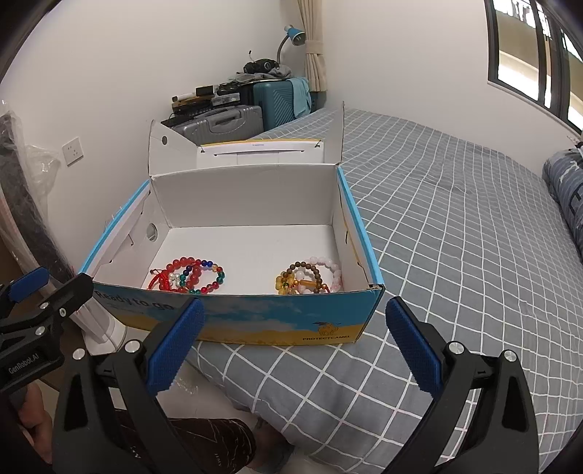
Prompt: Which one is closer up, the spot at (288,175) or the spot at (277,56)?
Response: the spot at (288,175)

Prompt: Estimate depth: the spot at (207,232). Use m.
Response: around 0.406 m

Prompt: Need the closer of the spot at (439,212) and the spot at (339,363) to the camera.
Response: the spot at (339,363)

Prompt: Tell me which of the spot at (231,61) and the spot at (180,214) is more distant from the lens.
Response: the spot at (231,61)

Prompt: What distance separates the spot at (277,56) from the spot at (339,363) in m?
Response: around 1.597 m

